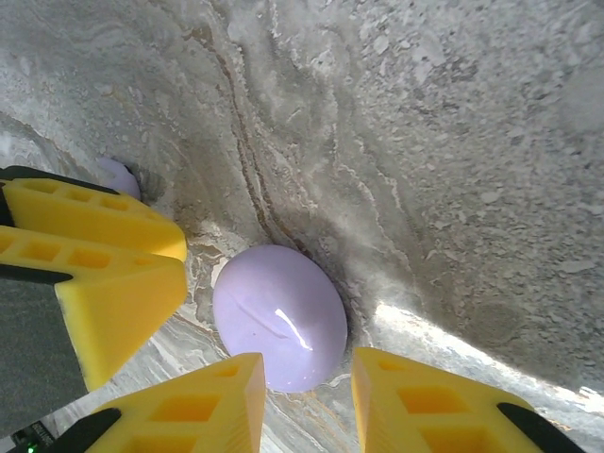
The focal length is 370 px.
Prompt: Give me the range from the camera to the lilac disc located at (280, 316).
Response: 10.7 centimetres, roughly.

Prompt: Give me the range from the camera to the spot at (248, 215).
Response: 13.4 centimetres, roughly.

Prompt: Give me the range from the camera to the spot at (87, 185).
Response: 14.5 centimetres, roughly.

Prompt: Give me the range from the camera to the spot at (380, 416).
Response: 6.1 centimetres, roughly.

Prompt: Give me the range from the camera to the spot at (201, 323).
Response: 16.9 centimetres, roughly.

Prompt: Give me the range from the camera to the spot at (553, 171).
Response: 7.7 centimetres, roughly.

